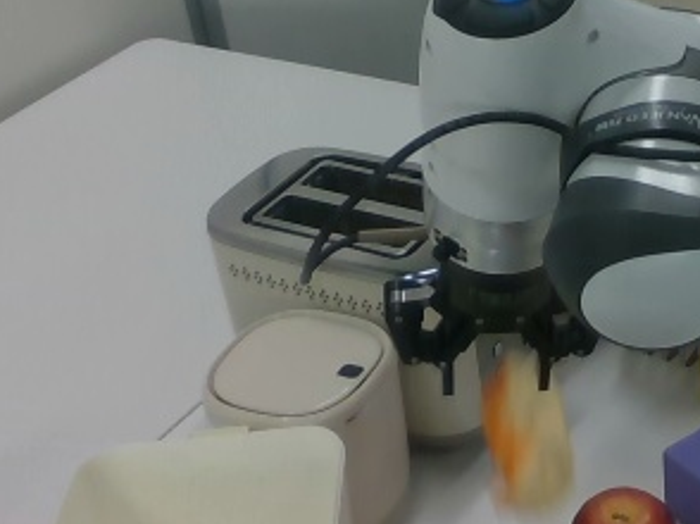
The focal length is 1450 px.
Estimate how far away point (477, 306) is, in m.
0.842
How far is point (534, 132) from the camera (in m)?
0.714
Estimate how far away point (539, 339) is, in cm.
90.6
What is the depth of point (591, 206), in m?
0.664
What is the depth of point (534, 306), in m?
0.849
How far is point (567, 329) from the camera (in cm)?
93.5
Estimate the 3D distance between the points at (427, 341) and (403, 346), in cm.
2.1
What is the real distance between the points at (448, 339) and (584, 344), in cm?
8.7
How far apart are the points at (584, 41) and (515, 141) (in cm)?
6.3
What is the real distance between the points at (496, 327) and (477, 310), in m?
0.059
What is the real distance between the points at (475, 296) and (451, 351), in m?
0.093
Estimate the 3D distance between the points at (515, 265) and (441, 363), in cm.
15.1
